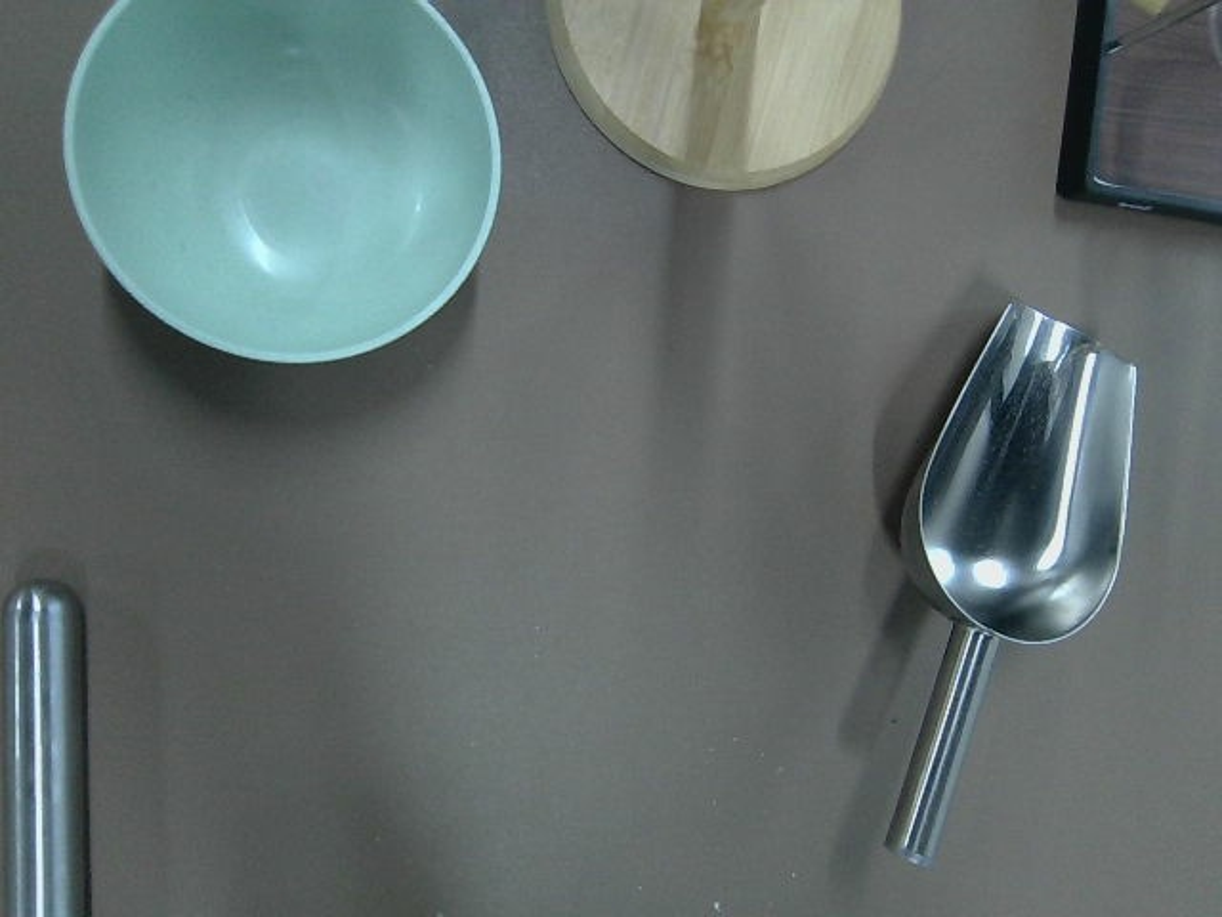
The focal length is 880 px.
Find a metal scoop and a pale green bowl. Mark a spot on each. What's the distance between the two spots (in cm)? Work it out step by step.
Metal scoop: at (1012, 526), depth ~ 37.7 cm
Pale green bowl: at (281, 161), depth ~ 33.1 cm
Gap across the image ~ 32.7 cm
Depth gap = 37.7 - 33.1 = 4.6 cm
Distance = sqrt(gap across the image**2 + depth gap**2) = sqrt(32.7**2 + 4.6**2) = 33.0 cm
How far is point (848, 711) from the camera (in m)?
0.395
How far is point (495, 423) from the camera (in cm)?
35.8
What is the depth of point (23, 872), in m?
0.320
